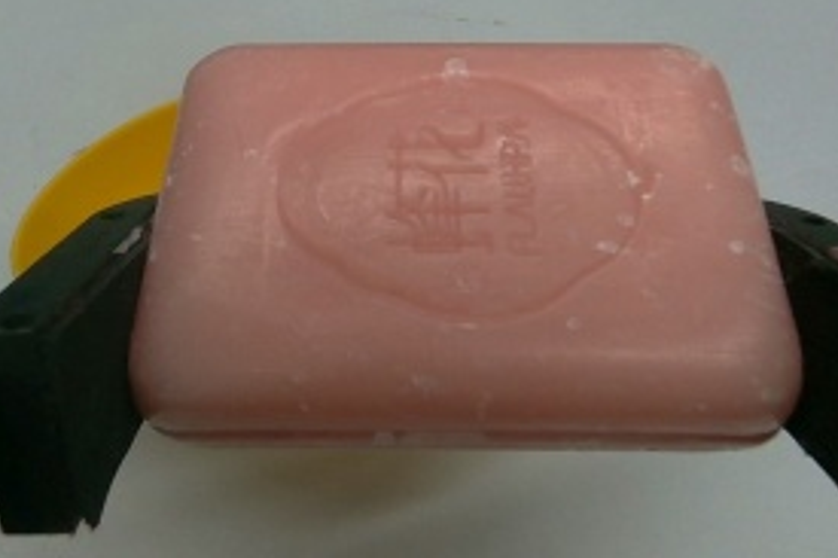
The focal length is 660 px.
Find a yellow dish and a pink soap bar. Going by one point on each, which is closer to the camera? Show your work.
Yellow dish: at (111, 172), depth ≈ 16.0 cm
Pink soap bar: at (461, 266), depth ≈ 7.3 cm
Depths: 7.3 < 16.0
Answer: pink soap bar
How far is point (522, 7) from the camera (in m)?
0.262
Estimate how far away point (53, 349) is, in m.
0.062
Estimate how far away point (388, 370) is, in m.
0.069
